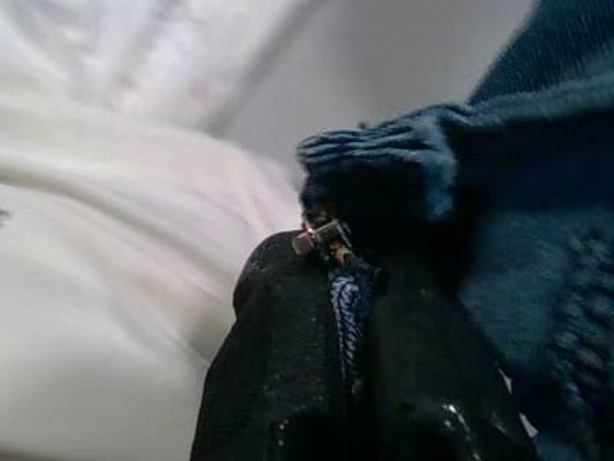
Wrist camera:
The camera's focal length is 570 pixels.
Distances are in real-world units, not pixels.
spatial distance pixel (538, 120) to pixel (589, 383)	34 mm
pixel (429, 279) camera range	74 mm
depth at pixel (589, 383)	74 mm
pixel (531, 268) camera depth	77 mm
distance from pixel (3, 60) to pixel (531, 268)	294 mm
